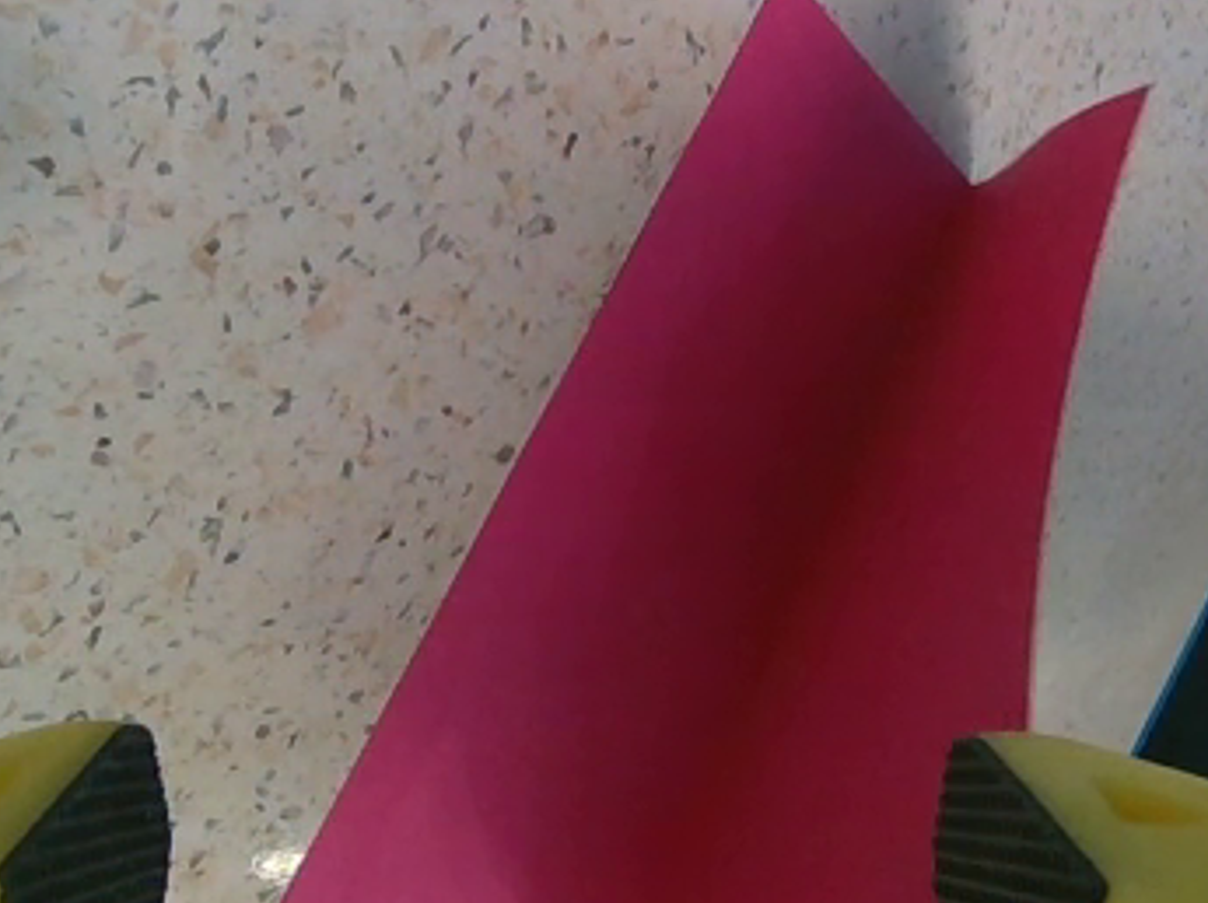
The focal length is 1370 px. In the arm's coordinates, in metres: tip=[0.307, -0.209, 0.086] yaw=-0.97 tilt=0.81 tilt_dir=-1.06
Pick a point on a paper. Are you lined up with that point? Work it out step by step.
Paper: at (639, 806)
Where the gripper would land if lowered vertically: (16, 357)
Error right in the picture ≈ 0.089 m
Error up in the picture ≈ -0.139 m
Picture right, in the arm's axes = (cos(yaw), sin(yaw)) = (cos(-0.97), sin(-0.97)) = (0.565, -0.825)
Picture up, in the arm's axes = (-sin(yaw), cos(yaw)) = (0.825, 0.565)
Move = error right × picture right + error up × picture up = 0.089 × (0.565, -0.825) + (-0.139) × (0.825, 0.565) = (-0.064, -0.152) m
New position = tip + move = (0.307, -0.209) + (-0.064, -0.152) = (0.243, -0.361) m
Distance to move = √((-0.064)² + (-0.152)²) = 0.165 m
Lined up (within 0.02 m)? 0.165 ≥ 0.02, so no
